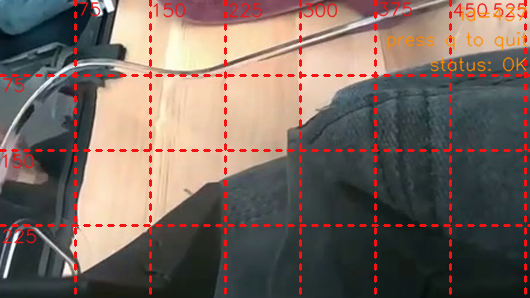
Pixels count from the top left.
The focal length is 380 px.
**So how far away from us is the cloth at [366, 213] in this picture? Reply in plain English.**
88 millimetres from the camera.

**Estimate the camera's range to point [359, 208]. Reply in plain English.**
It's roughly 90 millimetres from the lens.

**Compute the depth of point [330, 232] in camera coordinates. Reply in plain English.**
Roughly 103 millimetres.

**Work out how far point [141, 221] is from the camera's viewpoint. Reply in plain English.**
It's about 185 millimetres away.

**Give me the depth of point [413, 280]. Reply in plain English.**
68 millimetres from the camera.

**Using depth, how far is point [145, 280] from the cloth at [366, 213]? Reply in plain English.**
Close to 52 millimetres.

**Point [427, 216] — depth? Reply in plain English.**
Maybe 97 millimetres.

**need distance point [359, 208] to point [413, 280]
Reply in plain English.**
roughly 24 millimetres

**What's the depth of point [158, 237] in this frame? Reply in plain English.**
70 millimetres from the camera.

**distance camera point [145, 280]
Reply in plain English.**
Maybe 55 millimetres.

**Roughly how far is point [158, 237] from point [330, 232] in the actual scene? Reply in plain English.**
About 50 millimetres, straight-line.

